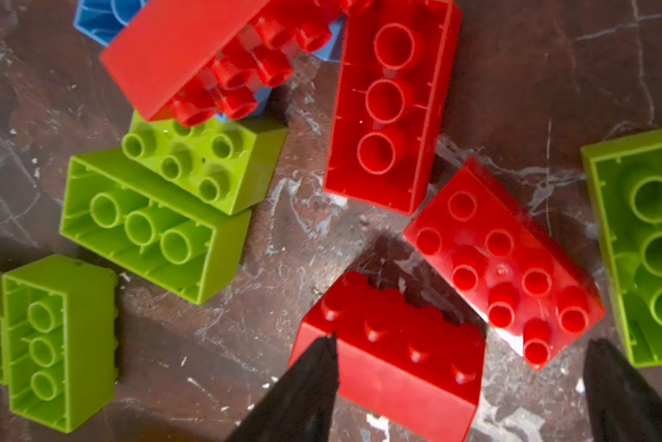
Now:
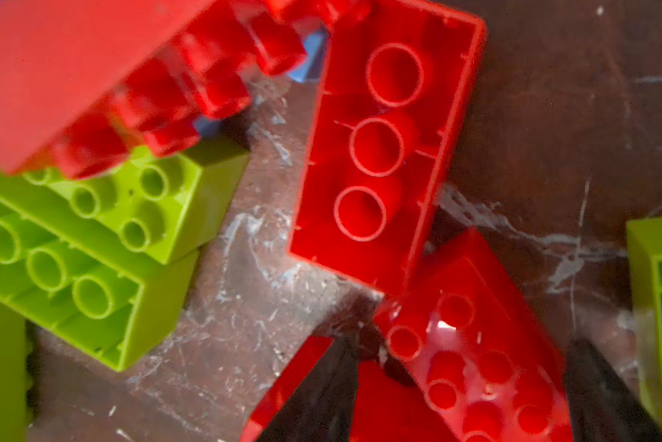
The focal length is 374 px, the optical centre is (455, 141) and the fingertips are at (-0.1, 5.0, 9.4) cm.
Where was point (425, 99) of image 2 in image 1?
[417, 62]
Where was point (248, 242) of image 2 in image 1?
[290, 202]
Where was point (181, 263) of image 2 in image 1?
[240, 217]
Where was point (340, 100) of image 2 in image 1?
[355, 69]
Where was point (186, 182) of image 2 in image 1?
[245, 146]
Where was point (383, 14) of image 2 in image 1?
[383, 3]
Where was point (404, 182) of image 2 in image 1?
[407, 130]
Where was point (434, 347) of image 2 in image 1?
[452, 242]
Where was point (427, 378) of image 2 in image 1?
[451, 267]
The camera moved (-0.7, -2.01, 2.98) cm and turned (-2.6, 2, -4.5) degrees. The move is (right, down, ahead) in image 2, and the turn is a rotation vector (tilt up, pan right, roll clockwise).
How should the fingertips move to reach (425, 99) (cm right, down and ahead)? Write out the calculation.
In image 1: (417, 62)
Lens distortion: small, but non-square pixels can throw off triangulation
Depth by eye ≈ 8.5 cm
Right of the camera = (x - centre x) · depth / focal length = (425 - 455) · 8.5 / 374 = -0.7 cm
Down from the camera = (y - centre y) · depth / focal length = (99 - 141) · 8.5 / 374 = -1.0 cm
From the fingertips = (right, down, depth) - fingertips = (-0.7, -1.0, 8.5) - (-0.1, 5.0, 9.4) = (-0.6, -6.0, -0.9) cm
Would the fingertips close on that exact spot? no
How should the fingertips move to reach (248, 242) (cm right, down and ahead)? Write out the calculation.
In image 1: (290, 202)
Lens distortion: small
Corrected for the turn = (290, 202) rotated by (2.6, -2, 4.5) degrees = (271, 172)
Parallax in y = 172 - 242 = -70 px
Pixels from centre = 172 - 141 = 31 px
Depth = (focal length · move down - pixels from centre · move ahead) / parallax = (374 · (-2.01) - 31 · 2.98) / (-70) = (-751.74 - 92.38) / (-70) = -844.12 / (-70) = 12.1 cm
Right of the camera ≈ -6.7 cm
Down from the camera ≈ 3.1 cm
From the fingertips = (right, down, depth) - fingertips = (-6.7, 3.1, 12.1) - (-0.1, 5.0, 9.4) = (-6.6, -1.9, 2.7) cm
Would the fingertips close on that exact spot? no
